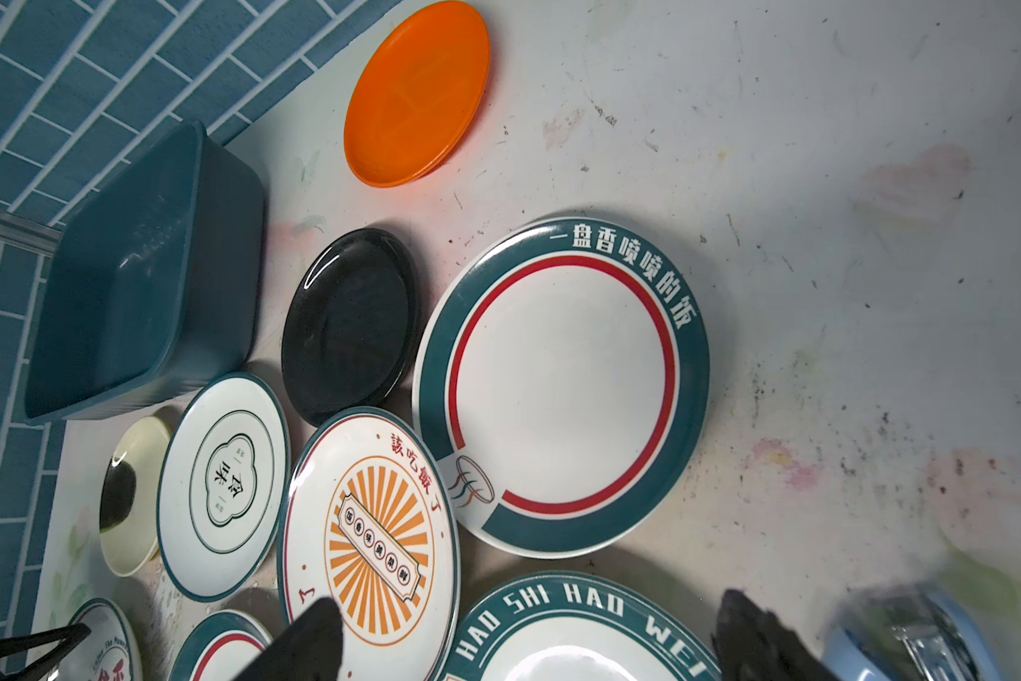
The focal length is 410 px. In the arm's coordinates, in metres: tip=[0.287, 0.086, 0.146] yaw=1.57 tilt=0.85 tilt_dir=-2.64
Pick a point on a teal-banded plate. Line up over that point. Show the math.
Teal-banded plate: pixel (558, 397)
Where the gripper would land: (645, 549)
Offset right in the image ~ -0.042 m
Offset up in the image ~ 0.077 m
Image right, in the arm's axes = (cos(yaw), sin(yaw)) = (cos(1.57), sin(1.57)) = (0.001, 1.000)
Image up, in the arm's axes = (-sin(yaw), cos(yaw)) = (-1.000, 0.001)
Move = offset right * image right + offset up * image up = -0.042 * (0.001, 1.000) + 0.077 * (-1.000, 0.001) = (-0.077, -0.042) m
Target = tip + move = (0.287, 0.086) + (-0.077, -0.042) = (0.210, 0.044) m
Length of the move = sqrt((-0.077)**2 + (-0.042)**2) = 0.088 m
Already lined up (within 0.02 m)? 0.088 >= 0.02, so no
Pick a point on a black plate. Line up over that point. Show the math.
Black plate: pixel (348, 337)
Where the gripper would land: (645, 549)
Offset right in the image ~ -0.223 m
Offset up in the image ~ 0.142 m
Image right, in the arm's axes = (cos(yaw), sin(yaw)) = (cos(1.57), sin(1.57)) = (0.001, 1.000)
Image up, in the arm's axes = (-sin(yaw), cos(yaw)) = (-1.000, 0.001)
Move = offset right * image right + offset up * image up = -0.223 * (0.001, 1.000) + 0.142 * (-1.000, 0.001) = (-0.142, -0.223) m
Target = tip + move = (0.287, 0.086) + (-0.142, -0.223) = (0.145, -0.137) m
Length of the move = sqrt((-0.142)**2 + (-0.223)**2) = 0.264 m
Already lined up (within 0.02 m)? 0.264 >= 0.02, so no
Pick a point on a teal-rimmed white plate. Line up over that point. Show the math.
Teal-rimmed white plate: pixel (230, 638)
Where the gripper would land: (645, 549)
Offset right in the image ~ -0.334 m
Offset up in the image ~ -0.079 m
Image right, in the arm's axes = (cos(yaw), sin(yaw)) = (cos(1.57), sin(1.57)) = (0.001, 1.000)
Image up, in the arm's axes = (-sin(yaw), cos(yaw)) = (-1.000, 0.001)
Move = offset right * image right + offset up * image up = -0.334 * (0.001, 1.000) + (-0.079) * (-1.000, 0.001) = (0.079, -0.334) m
Target = tip + move = (0.287, 0.086) + (0.079, -0.334) = (0.366, -0.248) m
Length of the move = sqrt(0.079**2 + (-0.334)**2) = 0.343 m
Already lined up (within 0.02 m)? 0.343 >= 0.02, so no
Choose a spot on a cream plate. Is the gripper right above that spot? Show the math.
Cream plate: pixel (368, 549)
Where the gripper would land: (645, 549)
Offset right in the image ~ -0.182 m
Offset up in the image ~ -0.008 m
Image right, in the arm's axes = (cos(yaw), sin(yaw)) = (cos(1.57), sin(1.57)) = (0.001, 1.000)
Image up, in the arm's axes = (-sin(yaw), cos(yaw)) = (-1.000, 0.001)
Move = offset right * image right + offset up * image up = -0.182 * (0.001, 1.000) + (-0.008) * (-1.000, 0.001) = (0.008, -0.182) m
Target = tip + move = (0.287, 0.086) + (0.008, -0.182) = (0.295, -0.096) m
Length of the move = sqrt(0.008**2 + (-0.182)**2) = 0.182 m
Lined up (within 0.02 m)? 0.182 >= 0.02, so no
